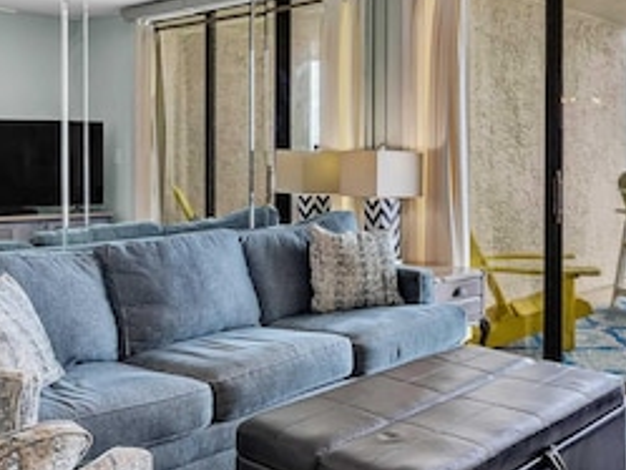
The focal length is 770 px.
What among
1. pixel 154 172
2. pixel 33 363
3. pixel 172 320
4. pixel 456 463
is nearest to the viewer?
pixel 456 463

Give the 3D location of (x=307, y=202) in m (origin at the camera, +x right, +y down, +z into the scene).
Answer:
(-0.01, -0.21, 4.73)

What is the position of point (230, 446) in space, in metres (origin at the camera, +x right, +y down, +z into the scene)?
(-0.28, 0.74, 2.86)

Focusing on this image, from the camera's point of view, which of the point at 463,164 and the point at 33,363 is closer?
the point at 33,363

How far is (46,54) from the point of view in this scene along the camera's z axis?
354 cm

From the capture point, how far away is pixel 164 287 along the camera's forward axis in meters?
3.28

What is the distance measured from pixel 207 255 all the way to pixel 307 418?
1.39 meters

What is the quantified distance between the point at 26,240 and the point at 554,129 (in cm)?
268

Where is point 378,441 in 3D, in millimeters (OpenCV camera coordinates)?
(185, 547, 2093)

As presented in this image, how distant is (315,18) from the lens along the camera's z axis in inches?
184

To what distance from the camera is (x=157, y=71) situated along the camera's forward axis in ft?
13.3

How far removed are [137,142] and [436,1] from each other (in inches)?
76.1

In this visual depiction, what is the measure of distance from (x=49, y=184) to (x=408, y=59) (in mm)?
2200

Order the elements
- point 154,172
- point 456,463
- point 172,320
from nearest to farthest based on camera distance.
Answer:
1. point 456,463
2. point 172,320
3. point 154,172

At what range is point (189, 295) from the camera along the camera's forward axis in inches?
131

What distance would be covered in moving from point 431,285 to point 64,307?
175 cm

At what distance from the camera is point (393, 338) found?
3420 mm

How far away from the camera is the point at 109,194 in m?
3.81

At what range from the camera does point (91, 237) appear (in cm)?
367

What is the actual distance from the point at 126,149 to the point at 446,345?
1.84 meters

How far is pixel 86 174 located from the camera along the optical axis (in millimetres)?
3705

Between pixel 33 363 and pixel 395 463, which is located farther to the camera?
pixel 33 363

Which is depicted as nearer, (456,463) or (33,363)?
(456,463)
